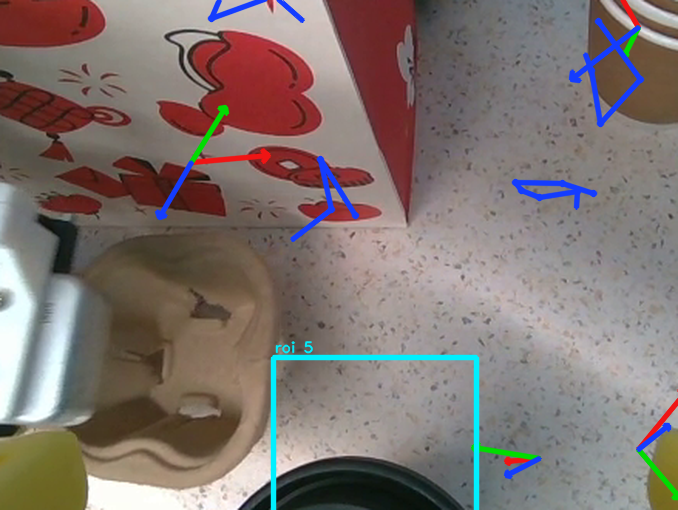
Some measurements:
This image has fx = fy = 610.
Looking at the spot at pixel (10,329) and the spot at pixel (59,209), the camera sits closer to the spot at pixel (10,329).
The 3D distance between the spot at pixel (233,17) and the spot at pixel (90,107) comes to 8 cm.
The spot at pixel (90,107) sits 21 cm from the camera.
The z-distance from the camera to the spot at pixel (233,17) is 16 cm.
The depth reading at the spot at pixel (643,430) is 26 cm.
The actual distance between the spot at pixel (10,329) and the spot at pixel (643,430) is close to 24 cm.
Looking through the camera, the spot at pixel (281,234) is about 32 cm away.
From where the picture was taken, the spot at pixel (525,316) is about 28 cm away.
